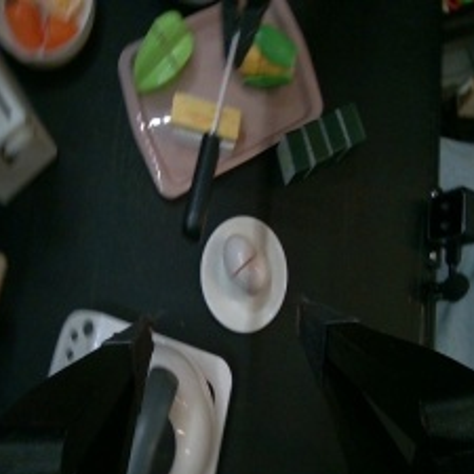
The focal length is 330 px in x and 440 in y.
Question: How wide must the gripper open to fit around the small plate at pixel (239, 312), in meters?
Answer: 0.109

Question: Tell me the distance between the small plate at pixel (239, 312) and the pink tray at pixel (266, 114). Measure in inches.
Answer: 8.3

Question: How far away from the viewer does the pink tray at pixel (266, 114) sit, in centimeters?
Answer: 45.8

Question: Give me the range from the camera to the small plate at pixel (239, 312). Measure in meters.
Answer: 0.422

